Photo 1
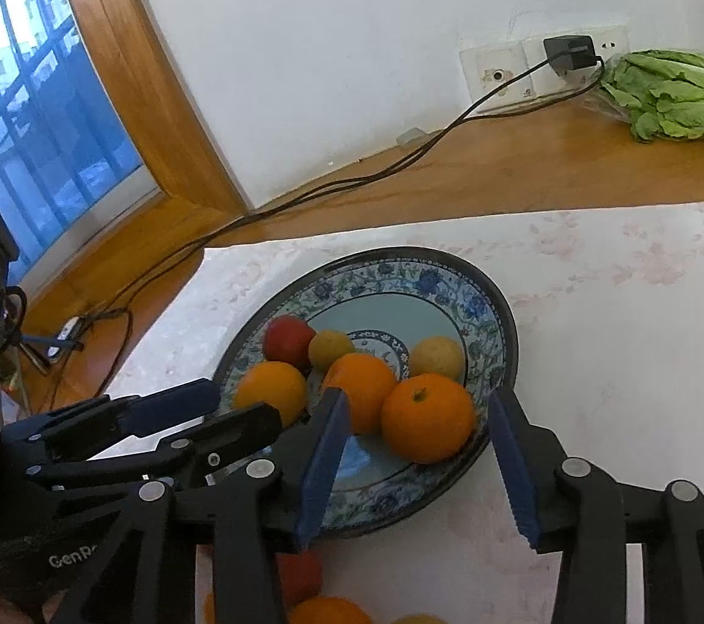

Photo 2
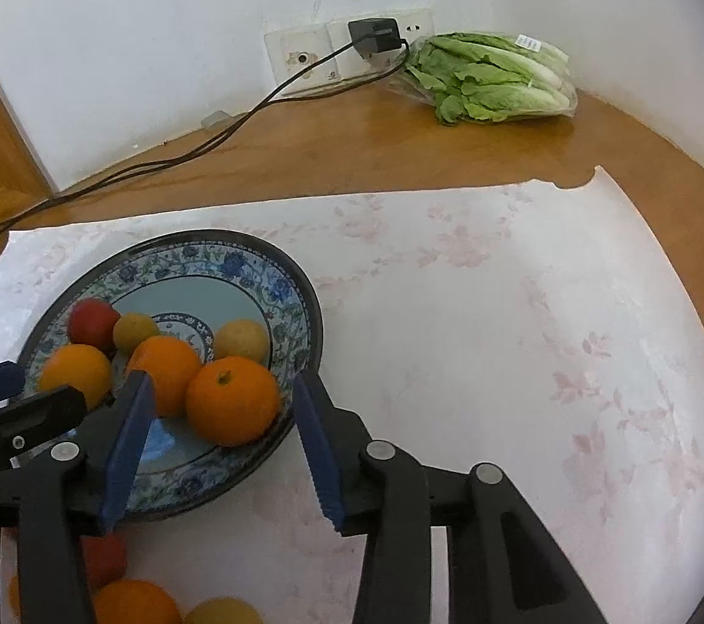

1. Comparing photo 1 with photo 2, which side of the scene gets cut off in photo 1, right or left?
Right
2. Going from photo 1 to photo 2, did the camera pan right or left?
Right
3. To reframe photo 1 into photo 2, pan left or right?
Right
